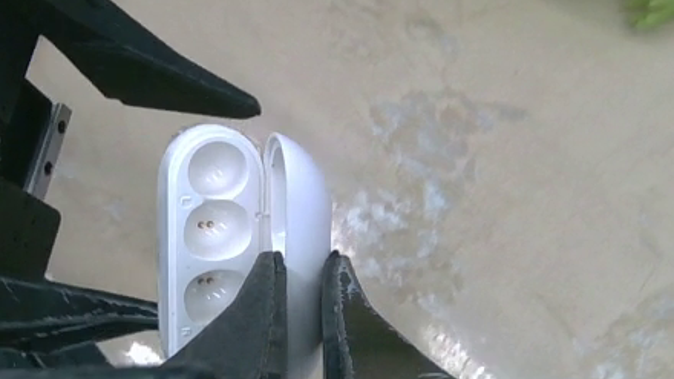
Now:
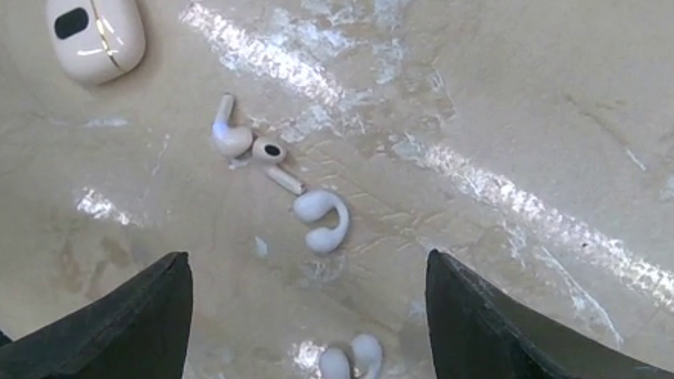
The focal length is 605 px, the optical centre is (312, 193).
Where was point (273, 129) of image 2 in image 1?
hidden
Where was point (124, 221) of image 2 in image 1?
hidden
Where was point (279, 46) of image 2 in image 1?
[356, 215]
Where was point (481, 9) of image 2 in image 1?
[494, 225]
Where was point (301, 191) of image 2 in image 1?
hidden
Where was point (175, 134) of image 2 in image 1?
hidden
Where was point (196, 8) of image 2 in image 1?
hidden
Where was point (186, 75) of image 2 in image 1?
hidden
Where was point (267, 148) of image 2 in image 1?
hidden
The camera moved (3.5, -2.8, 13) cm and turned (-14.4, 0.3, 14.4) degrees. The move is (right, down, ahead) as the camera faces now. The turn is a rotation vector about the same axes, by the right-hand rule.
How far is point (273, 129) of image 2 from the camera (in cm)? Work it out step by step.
In image 1: hidden, so can't triangulate
Depth by eye ~ 28.5 cm
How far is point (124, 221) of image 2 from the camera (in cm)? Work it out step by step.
In image 1: hidden, so can't triangulate
Depth by eye ~ 29.5 cm
